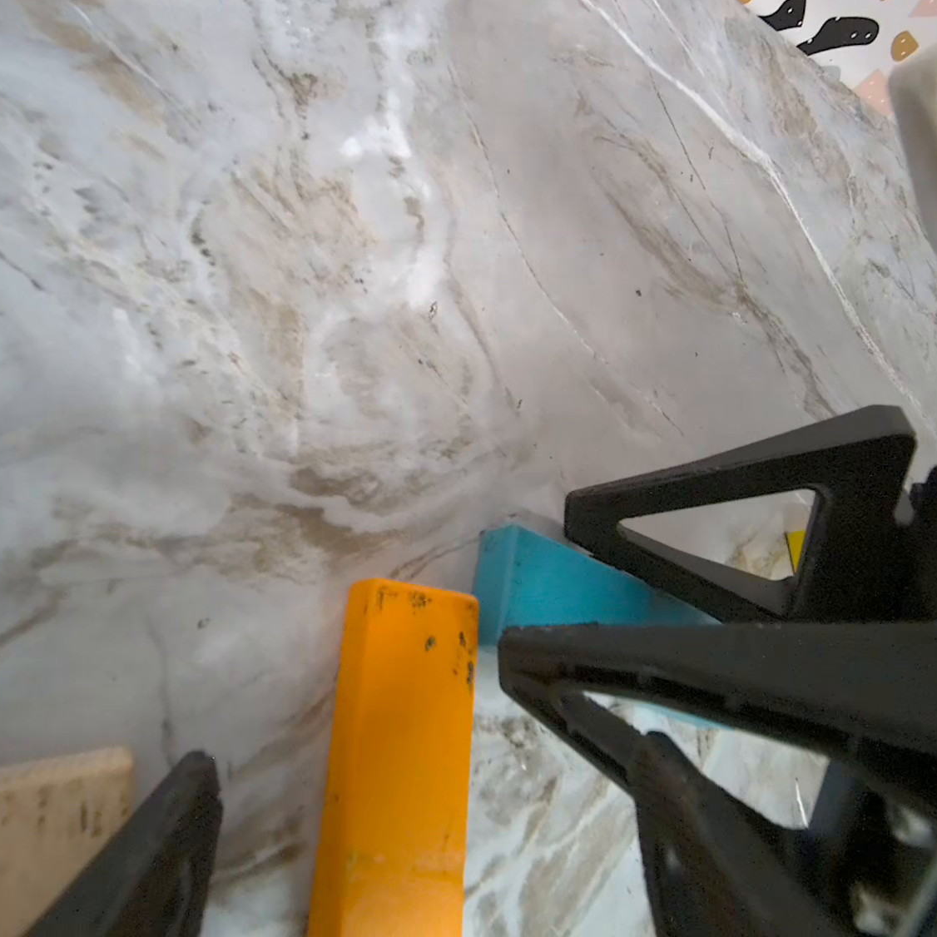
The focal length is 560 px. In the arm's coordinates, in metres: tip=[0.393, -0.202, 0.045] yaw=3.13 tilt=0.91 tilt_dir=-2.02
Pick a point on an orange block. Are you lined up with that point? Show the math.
Orange block: pixel (395, 761)
Spot straight below the gripper: (359, 759)
Gap right in the image ≈ 0.008 m
Gap up in the image ≈ -0.001 m
Image right, in the arm's axes = (cos(yaw), sin(yaw)) = (cos(3.13), sin(3.13)) = (-1.000, 0.012)
Image up, in the arm's axes = (-sin(yaw), cos(yaw)) = (-0.012, -1.000)
Move = gap right × image right + gap up × image up = 0.008 × (-1.000, 0.012) + (-0.001) × (-0.012, -1.000) = (-0.008, 0.001) m
Goal = tip + move = (0.393, -0.202) + (-0.008, 0.001) = (0.385, -0.201) m
Distance to move = √((-0.008)² + 0.001²) = 0.008 m
Lined up (within 0.02 m)? 0.008 < 0.02, so yes
